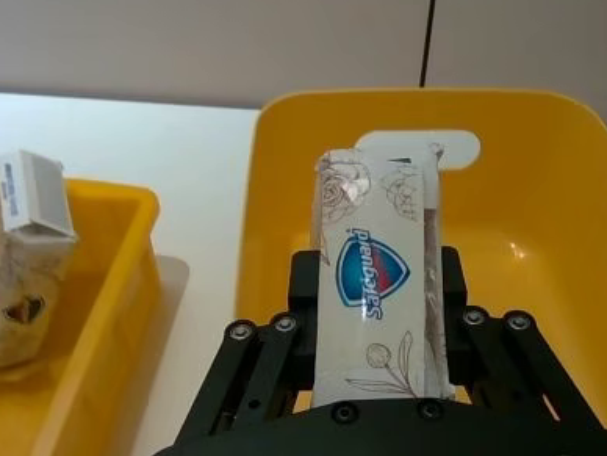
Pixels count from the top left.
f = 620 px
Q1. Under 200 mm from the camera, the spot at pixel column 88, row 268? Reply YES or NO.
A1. NO

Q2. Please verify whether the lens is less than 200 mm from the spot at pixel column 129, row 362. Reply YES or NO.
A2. NO

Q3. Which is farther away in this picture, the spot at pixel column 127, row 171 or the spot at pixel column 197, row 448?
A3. The spot at pixel column 127, row 171

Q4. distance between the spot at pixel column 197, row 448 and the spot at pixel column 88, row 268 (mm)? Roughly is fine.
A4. About 313 mm

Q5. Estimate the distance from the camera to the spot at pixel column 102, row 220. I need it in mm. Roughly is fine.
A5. About 377 mm

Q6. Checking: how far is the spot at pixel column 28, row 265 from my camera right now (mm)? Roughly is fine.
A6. About 311 mm

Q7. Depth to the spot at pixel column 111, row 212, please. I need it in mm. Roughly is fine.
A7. About 372 mm

